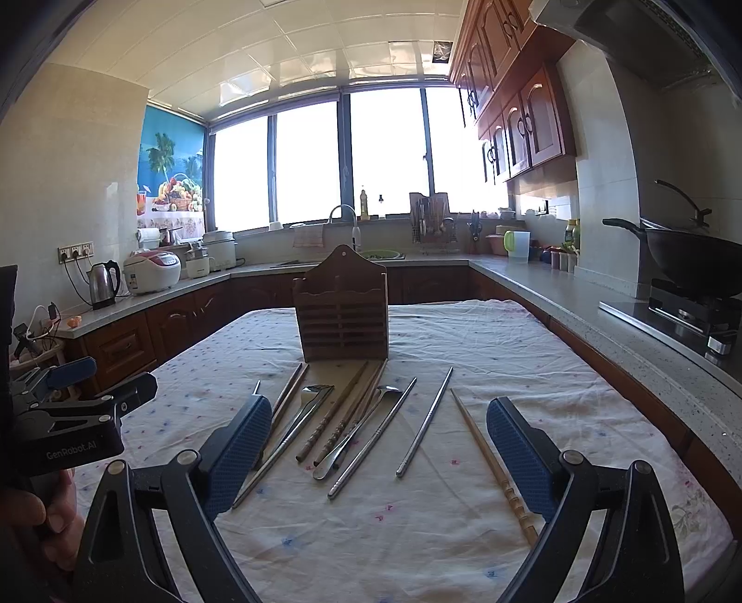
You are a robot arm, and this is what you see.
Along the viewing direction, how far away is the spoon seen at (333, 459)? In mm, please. About 244 mm
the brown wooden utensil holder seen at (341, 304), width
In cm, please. About 14.7 cm
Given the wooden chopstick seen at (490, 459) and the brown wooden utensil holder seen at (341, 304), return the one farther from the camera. The brown wooden utensil holder
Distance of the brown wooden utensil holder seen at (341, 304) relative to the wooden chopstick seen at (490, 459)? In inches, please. About 12.1 in
